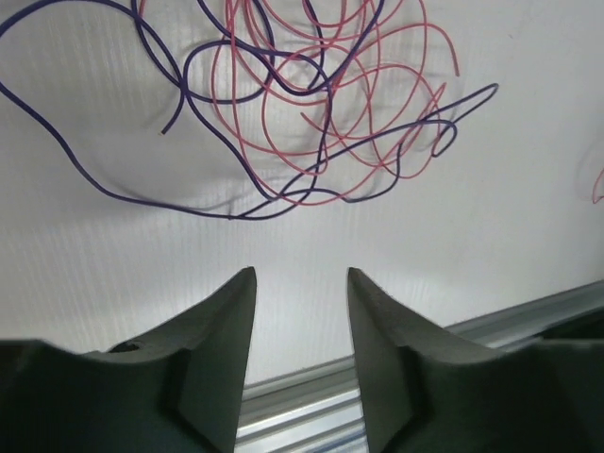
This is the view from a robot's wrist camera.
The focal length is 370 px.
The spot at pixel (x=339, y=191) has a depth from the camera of 22 cm.
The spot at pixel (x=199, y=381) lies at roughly 7 cm from the camera.
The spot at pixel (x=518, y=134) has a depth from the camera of 25 cm.
